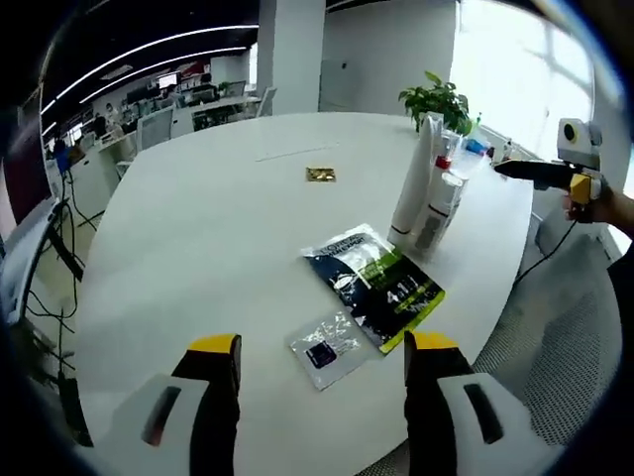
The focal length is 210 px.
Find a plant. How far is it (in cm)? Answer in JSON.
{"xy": [436, 100], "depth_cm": 70.6}
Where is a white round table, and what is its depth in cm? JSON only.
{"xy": [199, 248], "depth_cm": 26.4}
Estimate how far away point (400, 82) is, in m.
2.06
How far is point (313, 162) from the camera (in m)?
0.49
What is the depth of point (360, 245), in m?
0.28
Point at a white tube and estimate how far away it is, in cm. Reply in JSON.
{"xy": [410, 193], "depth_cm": 22.8}
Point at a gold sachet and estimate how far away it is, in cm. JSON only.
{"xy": [318, 175], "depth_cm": 43.6}
